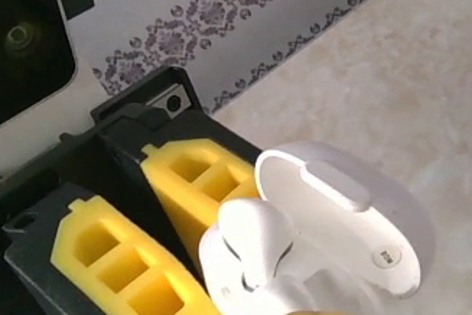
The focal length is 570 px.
Query: If a detector's box slid from the earbud at pixel (259, 234) onto the lid by mistake, did it slide left or right?
Result: right
Query: If the picture were gradually cropped from its left side, which of the lid or the earbud at pixel (259, 234) would survive longer?
Result: the lid
